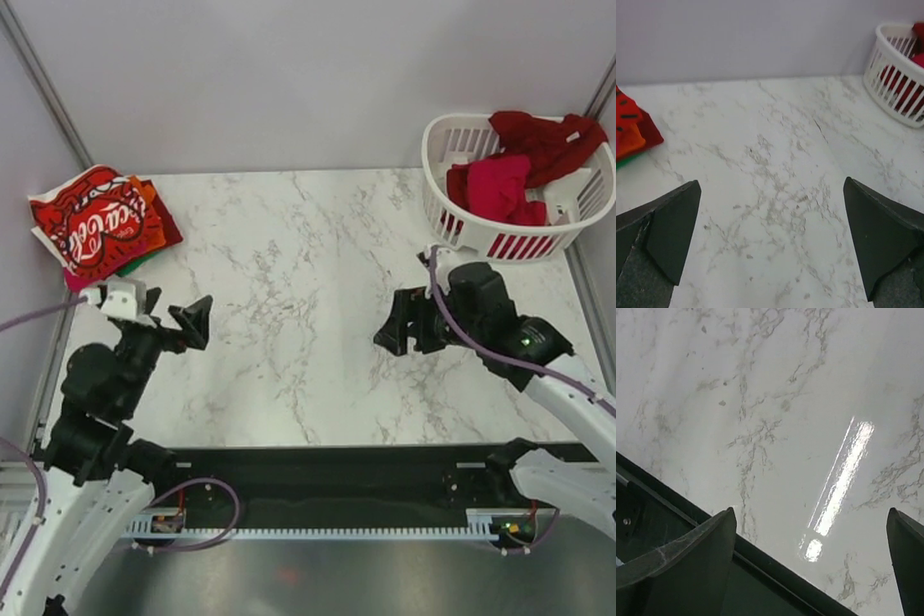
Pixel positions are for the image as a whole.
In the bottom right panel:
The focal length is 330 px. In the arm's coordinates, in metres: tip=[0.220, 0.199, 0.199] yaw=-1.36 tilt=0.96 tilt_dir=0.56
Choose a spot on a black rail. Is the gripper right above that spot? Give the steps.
Black rail: at (799, 605)
Where the gripper would land: (897, 495)
Offset right in the picture ≈ -0.113 m
Offset up in the picture ≈ -0.127 m
Picture right, in the arm's axes = (cos(yaw), sin(yaw)) = (cos(-1.36), sin(-1.36)) = (0.209, -0.978)
Picture up, in the arm's axes = (-sin(yaw), cos(yaw)) = (0.978, 0.209)
Move = offset right × picture right + offset up × picture up = -0.113 × (0.209, -0.978) + (-0.127) × (0.978, 0.209) = (-0.148, 0.084) m
New position = tip + move = (0.220, 0.199) + (-0.148, 0.084) = (0.072, 0.283) m
Length of the move = √((-0.148)² + 0.084²) = 0.170 m
Lined up (within 0.02 m)? 0.170 ≥ 0.02, so no
